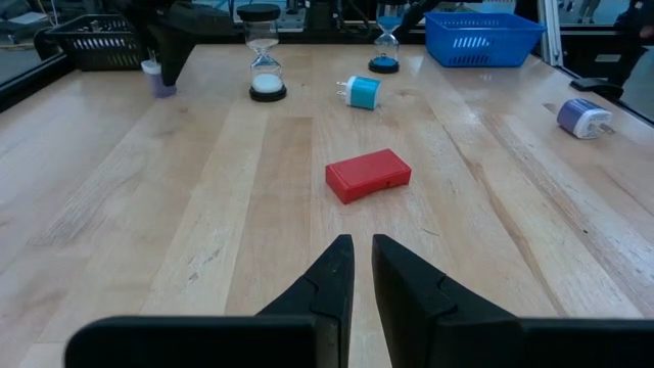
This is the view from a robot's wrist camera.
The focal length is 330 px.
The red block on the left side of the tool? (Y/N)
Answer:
N
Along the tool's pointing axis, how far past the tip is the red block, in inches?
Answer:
5.8
